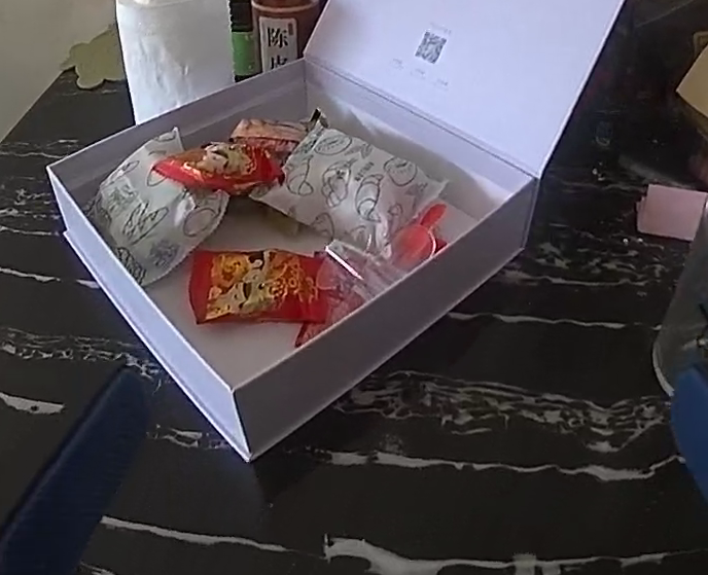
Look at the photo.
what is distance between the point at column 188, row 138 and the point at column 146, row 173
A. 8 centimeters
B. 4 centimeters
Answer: A
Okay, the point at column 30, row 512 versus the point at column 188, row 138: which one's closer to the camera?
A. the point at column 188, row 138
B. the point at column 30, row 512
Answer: B
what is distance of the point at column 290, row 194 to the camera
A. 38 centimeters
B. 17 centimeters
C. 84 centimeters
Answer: A
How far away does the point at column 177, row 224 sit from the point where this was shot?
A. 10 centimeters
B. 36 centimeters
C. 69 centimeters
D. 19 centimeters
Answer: B
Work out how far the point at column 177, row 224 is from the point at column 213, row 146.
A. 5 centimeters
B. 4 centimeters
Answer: A
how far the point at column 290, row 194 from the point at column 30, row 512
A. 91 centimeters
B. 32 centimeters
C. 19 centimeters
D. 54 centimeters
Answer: B
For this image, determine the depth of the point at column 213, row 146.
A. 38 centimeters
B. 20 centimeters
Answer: A
